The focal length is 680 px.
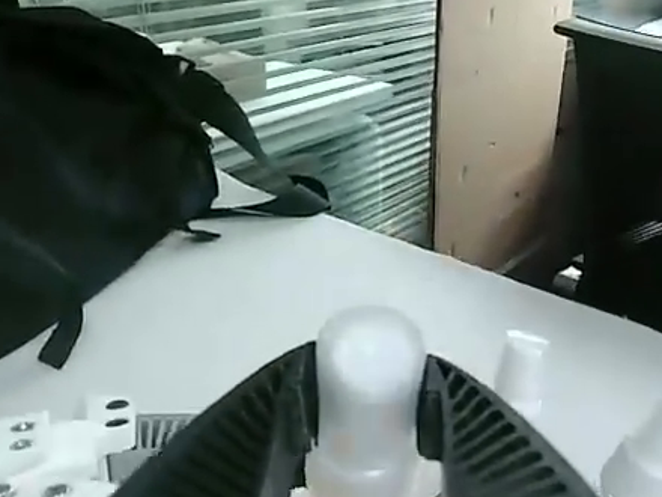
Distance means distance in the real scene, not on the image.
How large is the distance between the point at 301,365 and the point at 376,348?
0.050 ft

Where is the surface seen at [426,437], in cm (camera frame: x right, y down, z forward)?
(1.8, 3.6, 12.6)

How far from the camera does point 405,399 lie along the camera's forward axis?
0.432 feet

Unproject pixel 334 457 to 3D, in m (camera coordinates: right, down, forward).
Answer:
(0.001, 0.043, 0.141)

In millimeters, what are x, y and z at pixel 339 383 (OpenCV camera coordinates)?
(2, 26, 131)

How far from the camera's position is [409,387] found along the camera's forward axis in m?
0.132

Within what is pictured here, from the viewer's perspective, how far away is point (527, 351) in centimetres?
27.0

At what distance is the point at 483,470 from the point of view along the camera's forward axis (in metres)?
0.096

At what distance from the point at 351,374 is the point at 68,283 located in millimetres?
490

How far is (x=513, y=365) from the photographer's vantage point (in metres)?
0.273

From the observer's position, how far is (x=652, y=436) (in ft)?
0.760

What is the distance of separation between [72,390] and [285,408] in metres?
0.412

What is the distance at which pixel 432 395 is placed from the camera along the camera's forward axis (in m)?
0.122

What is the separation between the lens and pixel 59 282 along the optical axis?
1.844ft

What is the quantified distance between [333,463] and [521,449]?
5.2 centimetres

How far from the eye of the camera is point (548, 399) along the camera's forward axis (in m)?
0.452
